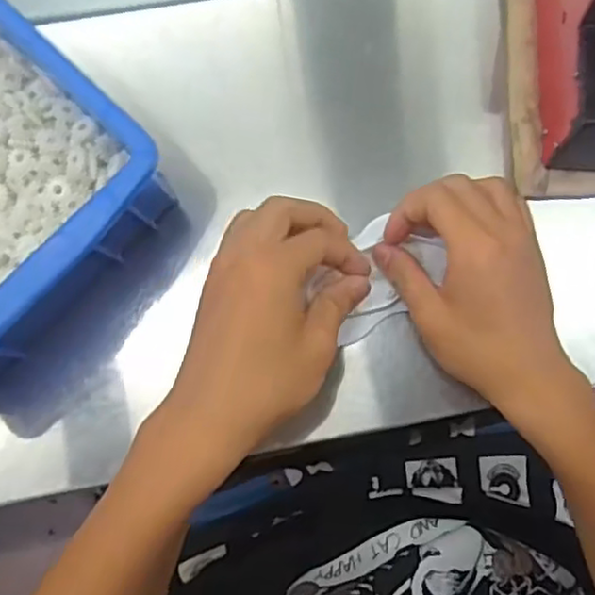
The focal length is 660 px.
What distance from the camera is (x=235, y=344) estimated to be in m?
0.324

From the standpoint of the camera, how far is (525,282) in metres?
0.353

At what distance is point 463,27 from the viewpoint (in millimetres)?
634

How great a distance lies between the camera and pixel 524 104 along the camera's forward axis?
1.330ft

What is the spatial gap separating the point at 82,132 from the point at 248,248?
13.4 centimetres

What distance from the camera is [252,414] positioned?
32.4 centimetres

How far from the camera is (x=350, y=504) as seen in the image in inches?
20.53

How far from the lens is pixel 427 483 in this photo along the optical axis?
0.531 m

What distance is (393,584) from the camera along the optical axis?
14.47 inches

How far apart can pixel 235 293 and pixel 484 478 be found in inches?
11.95

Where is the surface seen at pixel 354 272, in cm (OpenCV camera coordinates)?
(3.6, -1.5, 38.0)

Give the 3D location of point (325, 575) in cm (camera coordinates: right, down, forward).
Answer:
(2.3, 19.1, 45.5)

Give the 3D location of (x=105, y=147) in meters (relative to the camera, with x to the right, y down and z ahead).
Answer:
(-0.105, -0.086, 0.397)

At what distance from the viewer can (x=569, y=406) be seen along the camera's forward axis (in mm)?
357

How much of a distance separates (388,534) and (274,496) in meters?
0.114
